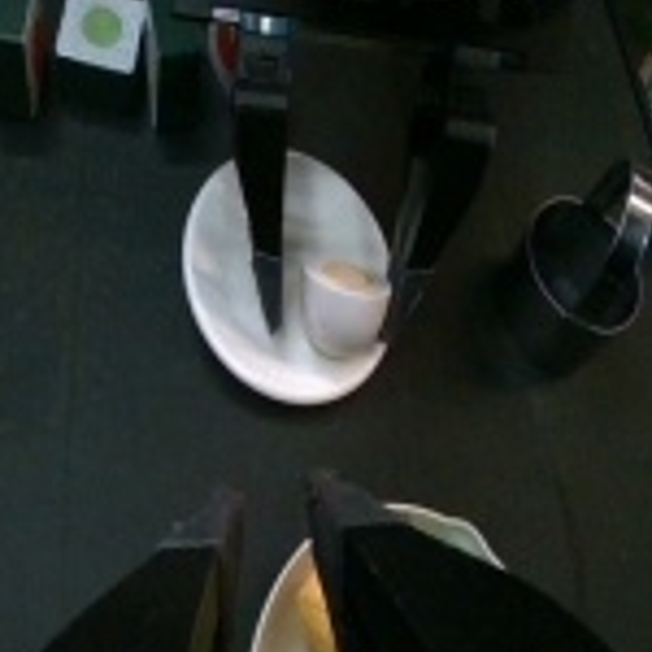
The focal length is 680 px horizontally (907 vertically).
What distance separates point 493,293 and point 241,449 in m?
0.164

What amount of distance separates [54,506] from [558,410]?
0.860 ft

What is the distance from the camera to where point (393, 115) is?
1.412ft

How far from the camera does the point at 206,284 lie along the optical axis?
340mm

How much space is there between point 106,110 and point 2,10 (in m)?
0.064

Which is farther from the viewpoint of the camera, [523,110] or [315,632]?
[523,110]

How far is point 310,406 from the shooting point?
34.1 cm

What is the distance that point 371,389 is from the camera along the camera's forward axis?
1.161 ft

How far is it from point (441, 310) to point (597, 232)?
88 millimetres

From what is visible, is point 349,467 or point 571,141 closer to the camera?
point 349,467

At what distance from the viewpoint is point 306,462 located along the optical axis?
32.9 cm

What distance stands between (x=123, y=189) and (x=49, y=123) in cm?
5.0

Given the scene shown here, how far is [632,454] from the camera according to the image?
0.380 meters

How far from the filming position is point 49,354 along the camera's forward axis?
1.037ft

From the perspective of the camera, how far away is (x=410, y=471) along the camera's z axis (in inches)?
13.47

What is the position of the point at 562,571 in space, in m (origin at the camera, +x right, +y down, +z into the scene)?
(0.117, 0.092, 0.343)

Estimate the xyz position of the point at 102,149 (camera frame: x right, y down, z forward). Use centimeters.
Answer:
(-12.2, -7.2, 36.7)

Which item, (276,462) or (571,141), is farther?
(571,141)

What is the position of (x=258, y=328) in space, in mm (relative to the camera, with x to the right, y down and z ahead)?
(-34, 1, 343)

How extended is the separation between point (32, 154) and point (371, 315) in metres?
0.190

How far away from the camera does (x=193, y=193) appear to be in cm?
37.2
